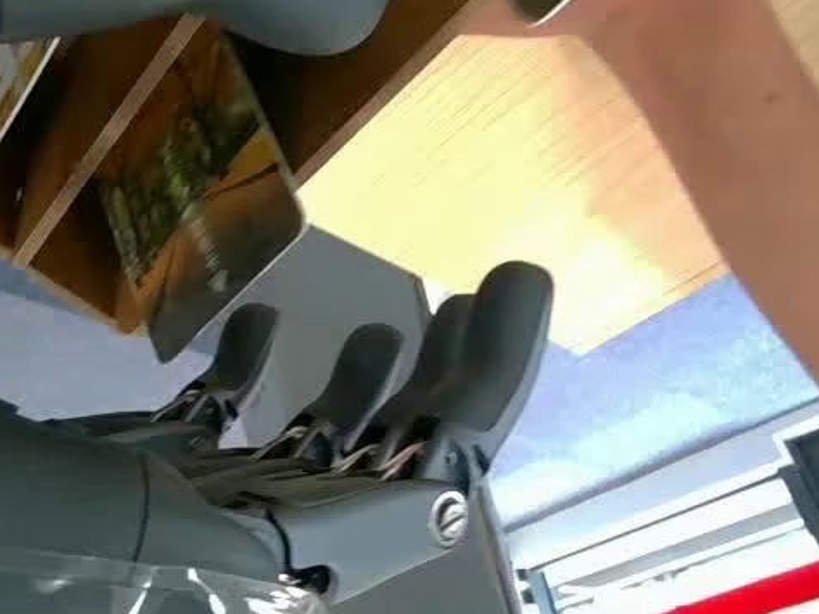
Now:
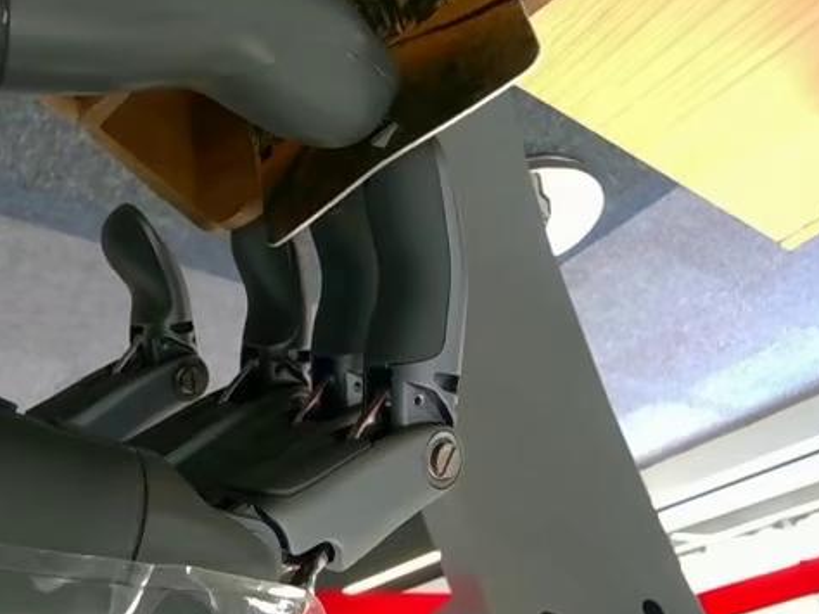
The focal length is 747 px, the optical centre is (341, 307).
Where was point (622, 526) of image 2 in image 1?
[460, 590]
